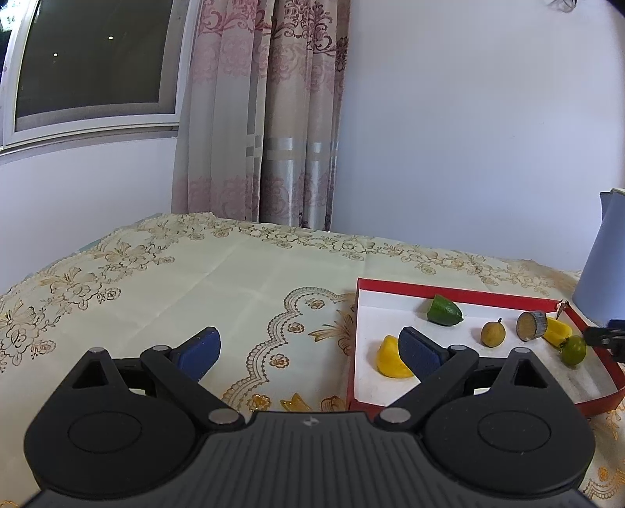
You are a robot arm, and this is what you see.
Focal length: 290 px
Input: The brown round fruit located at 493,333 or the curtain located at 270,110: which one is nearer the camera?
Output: brown round fruit
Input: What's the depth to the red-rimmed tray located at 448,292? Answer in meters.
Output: 0.328
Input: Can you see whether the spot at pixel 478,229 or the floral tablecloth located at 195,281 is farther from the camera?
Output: spot at pixel 478,229
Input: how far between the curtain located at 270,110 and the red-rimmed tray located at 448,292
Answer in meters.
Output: 0.718
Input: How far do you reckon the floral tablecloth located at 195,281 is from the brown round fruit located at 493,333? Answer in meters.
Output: 0.368
